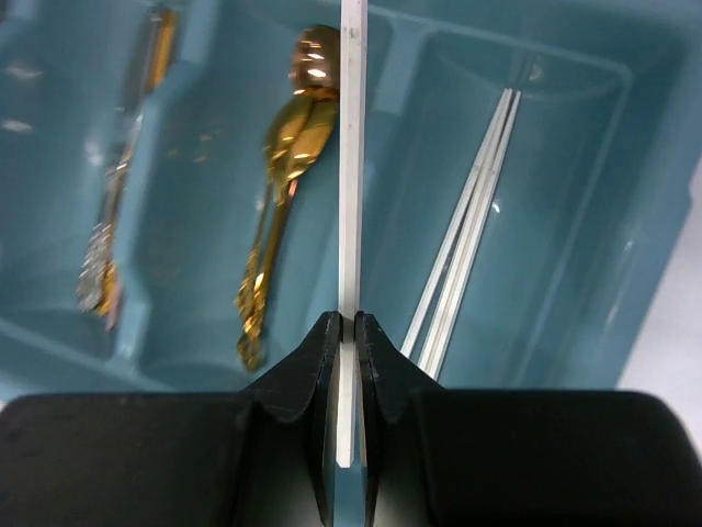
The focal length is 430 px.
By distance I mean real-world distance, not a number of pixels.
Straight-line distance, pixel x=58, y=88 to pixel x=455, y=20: 10.3 inches.
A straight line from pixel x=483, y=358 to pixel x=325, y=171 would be 6.2 inches long.
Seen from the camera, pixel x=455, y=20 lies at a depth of 8.5 inches.
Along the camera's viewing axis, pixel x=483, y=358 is 10.9 inches out.
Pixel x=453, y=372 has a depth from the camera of 11.3 inches.
